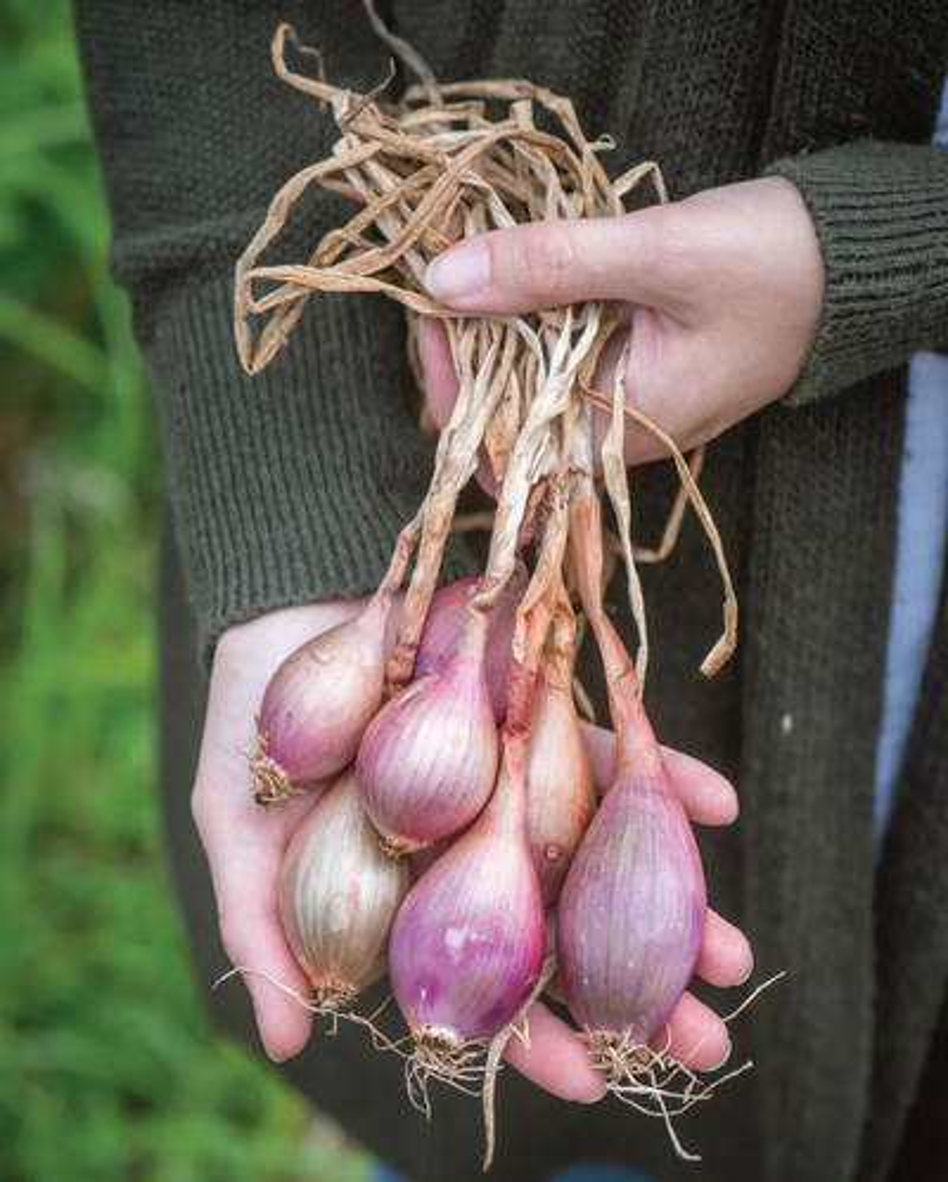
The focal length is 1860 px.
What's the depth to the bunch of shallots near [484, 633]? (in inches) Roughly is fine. approx. 20 inches
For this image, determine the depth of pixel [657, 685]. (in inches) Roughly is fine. approx. 24 inches
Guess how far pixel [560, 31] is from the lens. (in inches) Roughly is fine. approx. 22 inches
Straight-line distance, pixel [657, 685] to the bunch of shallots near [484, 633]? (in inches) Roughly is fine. approx. 5 inches
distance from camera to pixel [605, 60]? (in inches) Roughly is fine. approx. 22 inches
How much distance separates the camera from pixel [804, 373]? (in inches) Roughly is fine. approx. 21 inches
